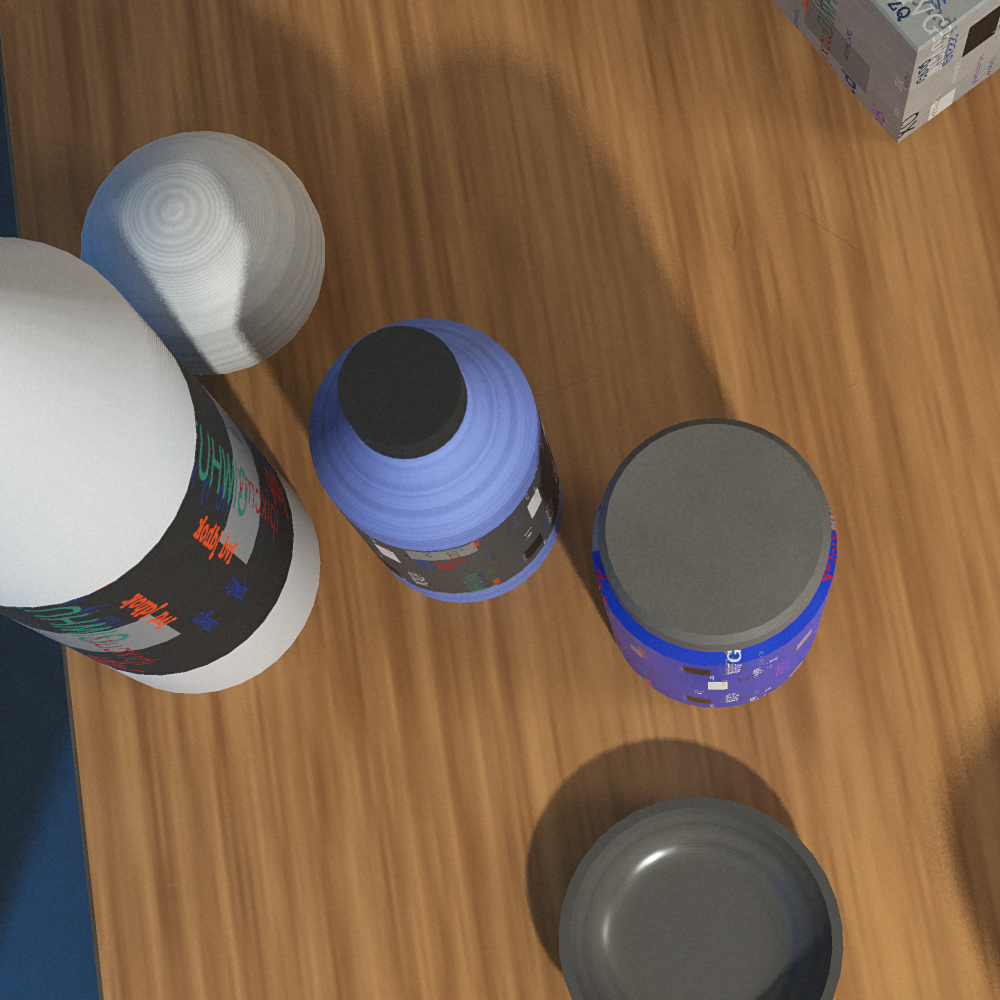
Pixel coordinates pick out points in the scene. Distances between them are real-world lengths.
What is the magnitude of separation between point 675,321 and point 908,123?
92 millimetres

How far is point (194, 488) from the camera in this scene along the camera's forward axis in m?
0.465

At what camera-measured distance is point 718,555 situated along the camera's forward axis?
485 millimetres

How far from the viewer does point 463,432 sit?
19.52 inches

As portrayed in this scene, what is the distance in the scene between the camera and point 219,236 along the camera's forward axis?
0.562m

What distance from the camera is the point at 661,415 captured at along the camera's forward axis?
23.93 inches

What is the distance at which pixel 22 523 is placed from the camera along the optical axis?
0.412m

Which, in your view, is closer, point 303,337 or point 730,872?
point 730,872

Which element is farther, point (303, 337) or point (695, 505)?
point (303, 337)

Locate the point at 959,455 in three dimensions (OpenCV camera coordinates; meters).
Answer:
(0.136, -0.013, 0.596)

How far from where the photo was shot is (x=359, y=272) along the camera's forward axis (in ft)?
2.061

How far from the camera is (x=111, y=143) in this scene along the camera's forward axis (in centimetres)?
64.7

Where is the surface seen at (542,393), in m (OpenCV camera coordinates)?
(0.013, -0.032, 0.613)

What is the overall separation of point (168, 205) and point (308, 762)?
16.7 centimetres

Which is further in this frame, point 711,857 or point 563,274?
point 563,274

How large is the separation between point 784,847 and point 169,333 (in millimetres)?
226

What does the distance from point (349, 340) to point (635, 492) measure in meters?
0.162
